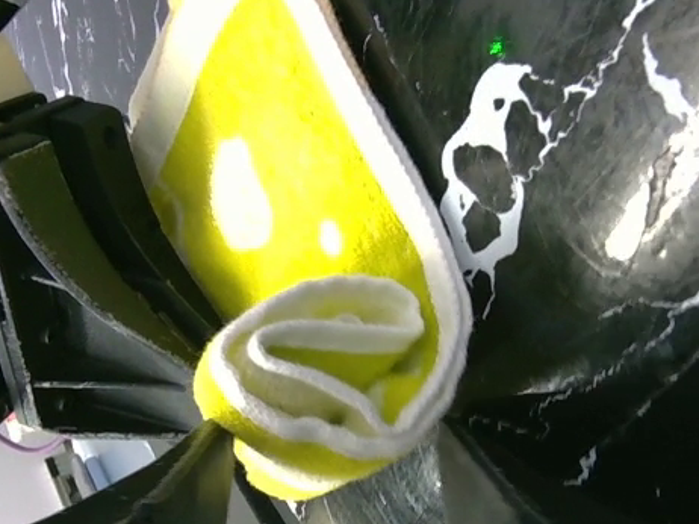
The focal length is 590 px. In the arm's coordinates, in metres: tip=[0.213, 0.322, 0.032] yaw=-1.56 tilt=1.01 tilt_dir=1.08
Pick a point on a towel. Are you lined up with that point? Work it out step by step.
Towel: pixel (291, 197)
Where the gripper would land, going straight down: (408, 399)
Error right in the picture ≈ -0.032 m
Error up in the picture ≈ 0.051 m
Picture right, in the arm's axes = (cos(yaw), sin(yaw)) = (cos(-1.56), sin(-1.56)) = (0.011, -1.000)
Picture up, in the arm's axes = (-sin(yaw), cos(yaw)) = (1.000, 0.011)
Move = error right * picture right + error up * picture up = -0.032 * (0.011, -1.000) + 0.051 * (1.000, 0.011) = (0.051, 0.033) m
New position = tip + move = (0.213, 0.322) + (0.051, 0.033) = (0.264, 0.355) m
Length of the move = sqrt(0.051^2 + 0.033^2) = 0.061 m
Lined up (within 0.02 m)? 0.061 >= 0.02, so no
